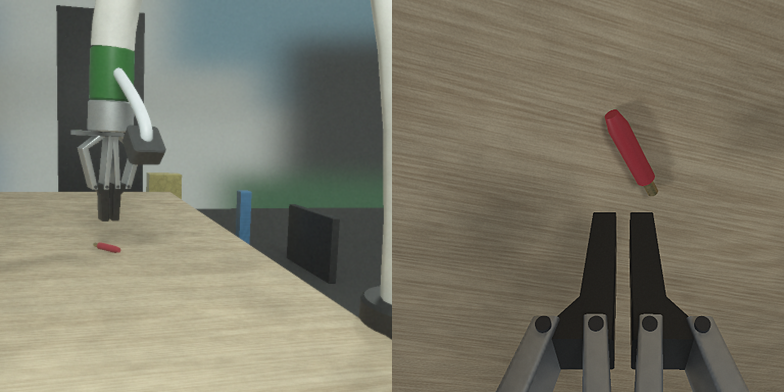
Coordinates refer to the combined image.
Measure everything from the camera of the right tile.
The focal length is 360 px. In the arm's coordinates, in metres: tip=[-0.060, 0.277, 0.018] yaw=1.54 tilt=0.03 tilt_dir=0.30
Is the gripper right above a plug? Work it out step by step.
Plug: pixel (630, 150)
Spot straight below the gripper: (622, 165)
Gap right in the picture ~ 0.005 m
Gap up in the picture ~ 0.016 m
Picture right, in the arm's axes = (cos(yaw), sin(yaw)) = (cos(1.54), sin(1.54)) = (0.031, 1.000)
Picture up, in the arm's axes = (-sin(yaw), cos(yaw)) = (-1.000, 0.031)
Move = gap right * picture right + gap up * picture up = 0.005 * (0.031, 1.000) + 0.016 * (-1.000, 0.031) = (-0.016, 0.005) m
Target = tip + move = (-0.060, 0.277) + (-0.016, 0.005) = (-0.076, 0.282) m
Length of the move = sqrt((-0.016)**2 + 0.005**2) = 0.017 m
Lined up (within 0.02 m)? 0.017 < 0.02, so yes
